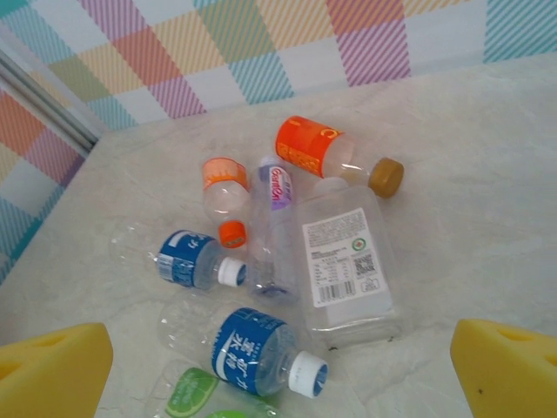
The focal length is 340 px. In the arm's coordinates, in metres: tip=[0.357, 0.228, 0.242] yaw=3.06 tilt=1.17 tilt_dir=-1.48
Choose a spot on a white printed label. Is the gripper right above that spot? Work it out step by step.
White printed label: pixel (345, 261)
Spot straight below the gripper: below the picture
Offset right in the picture ≈ -0.008 m
Offset up in the picture ≈ 0.120 m
Picture right, in the arm's axes = (cos(yaw), sin(yaw)) = (cos(3.06), sin(3.06)) = (-0.997, 0.082)
Picture up, in the arm's axes = (-sin(yaw), cos(yaw)) = (-0.082, -0.997)
Move = offset right × picture right + offset up × picture up = -0.008 × (-0.997, 0.082) + 0.120 × (-0.082, -0.997) = (-0.002, -0.120) m
Goal = tip + move = (0.357, 0.228) + (-0.002, -0.120) = (0.355, 0.108) m
Distance to move = √((-0.002)² + (-0.120)²) = 0.120 m
Lined up (within 0.02 m)? 0.120 ≥ 0.02, so no
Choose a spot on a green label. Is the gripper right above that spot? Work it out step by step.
Green label: pixel (188, 394)
Spot straight below the gripper: below the picture
Offset right in the picture ≈ -0.148 m
Offset up in the picture ≈ 0.026 m
Picture right, in the arm's axes = (cos(yaw), sin(yaw)) = (cos(3.06), sin(3.06)) = (-0.997, 0.082)
Picture up, in the arm's axes = (-sin(yaw), cos(yaw)) = (-0.082, -0.997)
Move = offset right × picture right + offset up × picture up = -0.148 × (-0.997, 0.082) + 0.026 × (-0.082, -0.997) = (0.145, -0.038) m
Goal = tip + move = (0.357, 0.228) + (0.145, -0.038) = (0.502, 0.190) m
Distance to move = √(0.145² + (-0.038)²) = 0.150 m
Lined up (within 0.02 m)? 0.150 ≥ 0.02, so no
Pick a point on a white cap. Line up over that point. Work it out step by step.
White cap: pixel (228, 272)
Spot straight below the gripper: below the picture
Offset right in the picture ≈ -0.134 m
Offset up in the picture ≈ 0.148 m
Picture right, in the arm's axes = (cos(yaw), sin(yaw)) = (cos(3.06), sin(3.06)) = (-0.997, 0.082)
Picture up, in the arm's axes = (-sin(yaw), cos(yaw)) = (-0.082, -0.997)
Move = offset right × picture right + offset up × picture up = -0.134 × (-0.997, 0.082) + 0.148 × (-0.082, -0.997) = (0.121, -0.159) m
Goal = tip + move = (0.357, 0.228) + (0.121, -0.159) = (0.478, 0.069) m
Distance to move = √(0.121² + (-0.159)²) = 0.200 m
Already lined up (within 0.02 m)? 0.200 ≥ 0.02, so no
